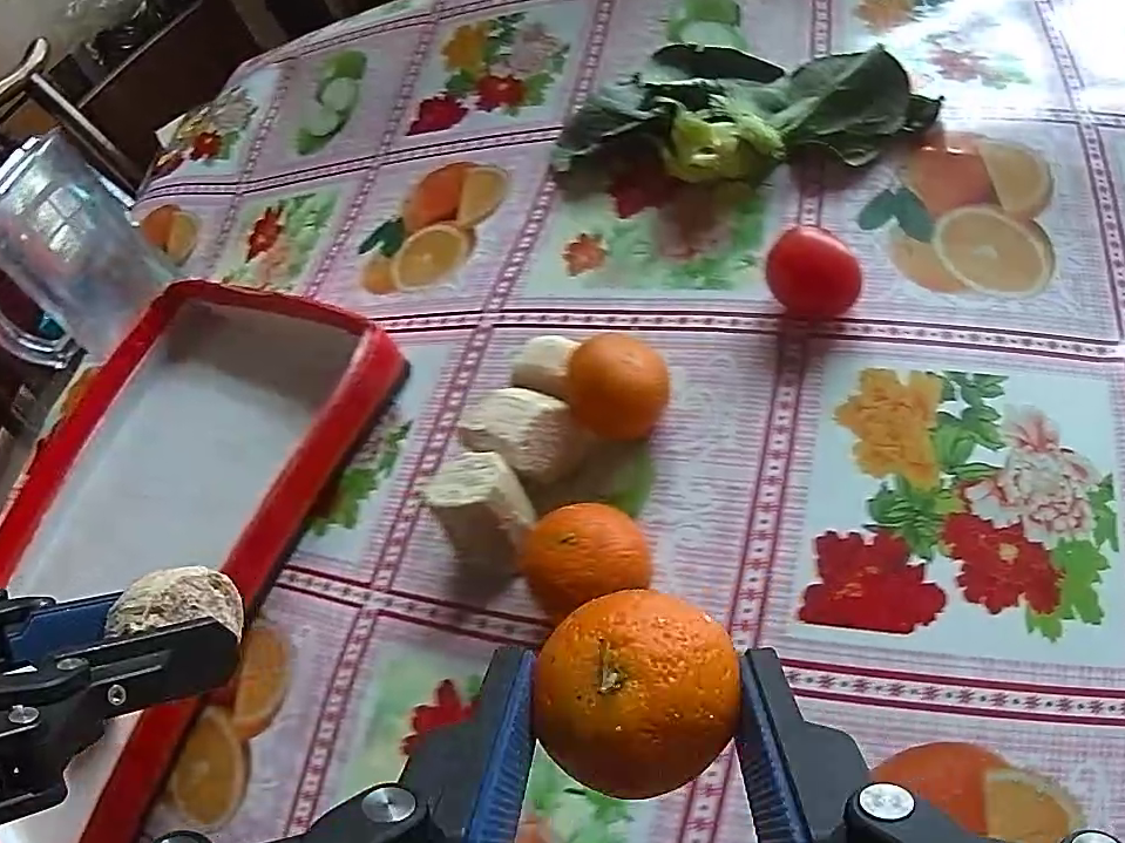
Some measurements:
<question>Which way would a fan aimed from the orange seen at <634, 681> at the tomato seen at <817, 279> push the air, right or left as seen by the camera?</question>
<answer>right</answer>
<question>Would the tomato seen at <817, 279> need a longer hook than the orange seen at <634, 681> to pull it in to the camera?</question>
<answer>yes</answer>
<question>If someone named the wrong side of the tomato seen at <817, 279> for the orange seen at <634, 681> from the camera's view, which side would the error say: right or left?</question>
<answer>right</answer>
<question>If pixels are streamed from the bottom row upward, does the tomato seen at <817, 279> arrive before the orange seen at <634, 681>?</question>
<answer>no</answer>
<question>Suppose the photo is turned upside down. Does the tomato seen at <817, 279> end up nearer the top than the orange seen at <634, 681>?</question>
<answer>no</answer>
